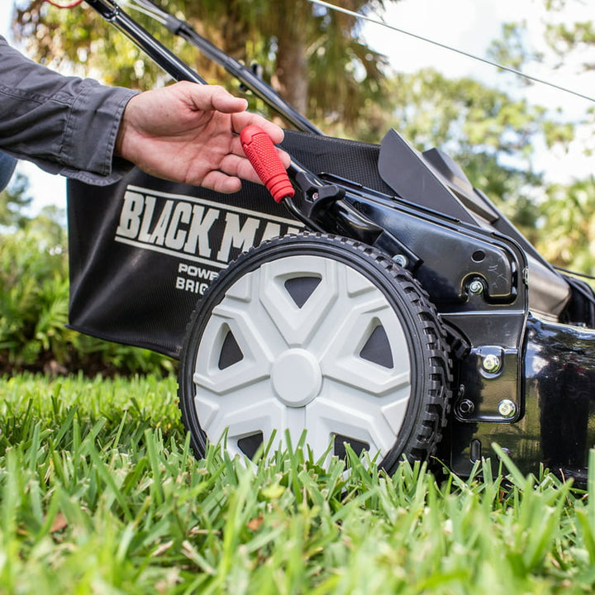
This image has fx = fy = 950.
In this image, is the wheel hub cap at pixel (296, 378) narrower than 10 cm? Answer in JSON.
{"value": true}
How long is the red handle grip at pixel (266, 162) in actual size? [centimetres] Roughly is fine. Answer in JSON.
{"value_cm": 9}
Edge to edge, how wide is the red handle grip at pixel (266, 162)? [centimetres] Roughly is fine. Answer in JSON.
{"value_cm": 3}
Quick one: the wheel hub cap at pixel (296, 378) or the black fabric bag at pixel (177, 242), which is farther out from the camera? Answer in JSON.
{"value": "black fabric bag"}
